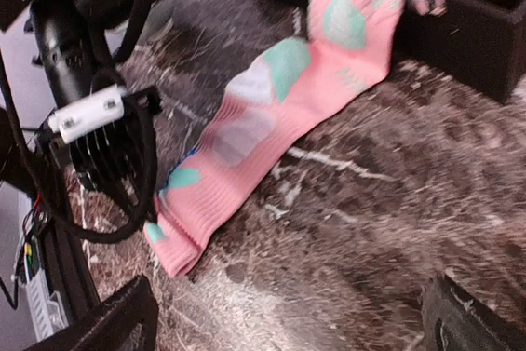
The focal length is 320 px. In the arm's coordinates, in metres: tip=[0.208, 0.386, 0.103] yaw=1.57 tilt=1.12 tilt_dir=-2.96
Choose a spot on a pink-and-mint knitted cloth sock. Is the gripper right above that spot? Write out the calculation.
Pink-and-mint knitted cloth sock: pixel (301, 81)
Where the gripper would land: (348, 316)
Error right in the picture ≈ -0.015 m
Error up in the picture ≈ 0.168 m
Picture right, in the arm's axes = (cos(yaw), sin(yaw)) = (cos(1.57), sin(1.57)) = (0.001, 1.000)
Picture up, in the arm's axes = (-sin(yaw), cos(yaw)) = (-1.000, 0.001)
Move = error right × picture right + error up × picture up = -0.015 × (0.001, 1.000) + 0.168 × (-1.000, 0.001) = (-0.168, -0.015) m
New position = tip + move = (0.208, 0.386) + (-0.168, -0.015) = (0.040, 0.371) m
Distance to move = √((-0.168)² + (-0.015)²) = 0.169 m
Lined up (within 0.02 m)? 0.169 ≥ 0.02, so no
